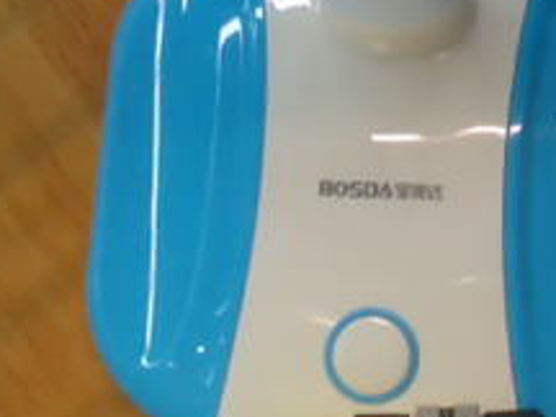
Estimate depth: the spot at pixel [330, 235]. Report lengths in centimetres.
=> 33.0 centimetres
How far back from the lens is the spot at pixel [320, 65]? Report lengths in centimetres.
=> 33.4 centimetres
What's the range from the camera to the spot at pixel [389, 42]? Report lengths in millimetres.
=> 320 millimetres
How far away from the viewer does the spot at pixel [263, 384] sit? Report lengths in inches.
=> 13.2 inches
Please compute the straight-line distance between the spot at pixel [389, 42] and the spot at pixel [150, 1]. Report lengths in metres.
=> 0.079 metres
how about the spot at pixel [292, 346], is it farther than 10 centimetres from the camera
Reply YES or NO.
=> YES
